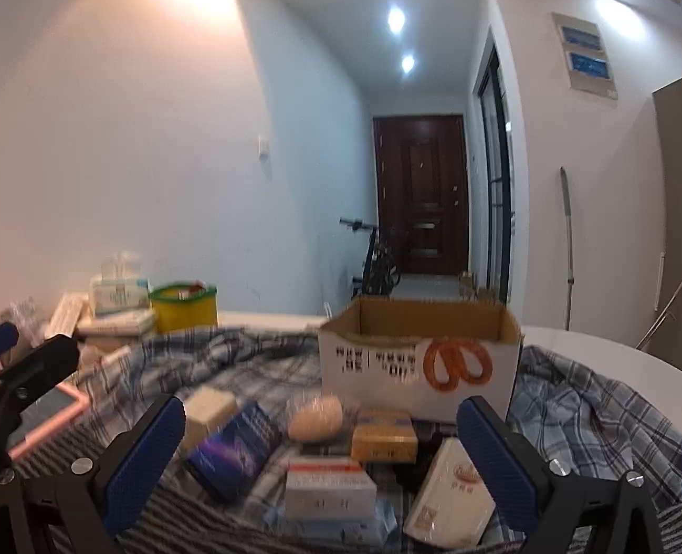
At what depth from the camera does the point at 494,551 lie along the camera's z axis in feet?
0.404

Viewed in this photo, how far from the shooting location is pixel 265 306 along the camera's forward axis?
1514mm

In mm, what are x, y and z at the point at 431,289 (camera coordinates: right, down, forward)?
(1057, 130, 3685)

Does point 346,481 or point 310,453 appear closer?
point 346,481

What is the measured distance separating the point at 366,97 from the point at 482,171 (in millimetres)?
1787

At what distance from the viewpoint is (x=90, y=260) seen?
633 millimetres

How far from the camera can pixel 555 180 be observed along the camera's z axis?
128.2cm

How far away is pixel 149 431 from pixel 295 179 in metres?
1.854

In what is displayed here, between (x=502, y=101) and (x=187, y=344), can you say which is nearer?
(x=187, y=344)

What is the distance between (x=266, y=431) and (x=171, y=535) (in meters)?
0.145

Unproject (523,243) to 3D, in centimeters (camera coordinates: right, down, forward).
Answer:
(94.9, -19.0, 148.4)

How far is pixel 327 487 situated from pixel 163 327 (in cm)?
51.5

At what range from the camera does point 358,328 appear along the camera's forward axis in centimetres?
44.9

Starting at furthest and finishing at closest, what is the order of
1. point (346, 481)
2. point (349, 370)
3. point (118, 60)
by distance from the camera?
point (118, 60) > point (349, 370) > point (346, 481)

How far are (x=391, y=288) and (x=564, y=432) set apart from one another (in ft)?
8.919

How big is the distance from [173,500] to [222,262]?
1.099 metres

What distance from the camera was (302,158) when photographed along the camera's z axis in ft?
6.208

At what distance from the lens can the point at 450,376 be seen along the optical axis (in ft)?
0.946

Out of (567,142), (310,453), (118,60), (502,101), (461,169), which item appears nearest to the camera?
(310,453)

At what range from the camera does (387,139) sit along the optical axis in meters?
4.000

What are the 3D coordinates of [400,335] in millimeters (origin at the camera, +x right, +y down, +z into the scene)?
(83, 80, 437)

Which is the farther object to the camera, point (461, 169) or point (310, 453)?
point (461, 169)

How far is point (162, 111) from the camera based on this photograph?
2.699 feet
